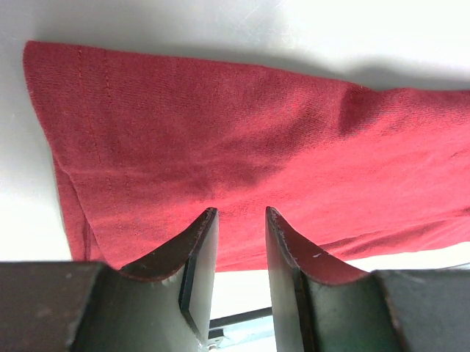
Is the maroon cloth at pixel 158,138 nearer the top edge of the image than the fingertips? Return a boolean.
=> true
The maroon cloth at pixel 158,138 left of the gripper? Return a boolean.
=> true
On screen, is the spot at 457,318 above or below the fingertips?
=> below
